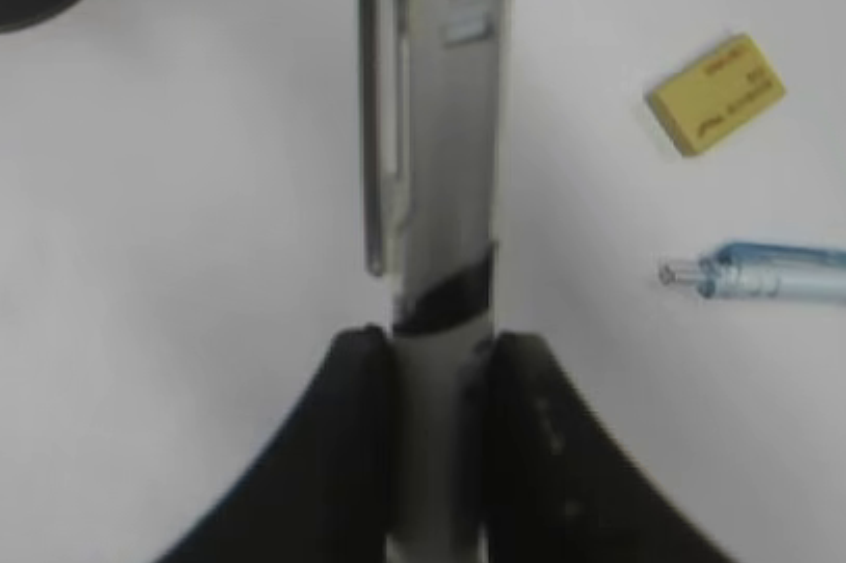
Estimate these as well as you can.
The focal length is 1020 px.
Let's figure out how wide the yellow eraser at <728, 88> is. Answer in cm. I'd estimate 2.1 cm.
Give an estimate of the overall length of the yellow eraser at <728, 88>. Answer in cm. Around 3.4 cm, longest side.
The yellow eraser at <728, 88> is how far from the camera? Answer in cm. Maybe 27.7 cm.
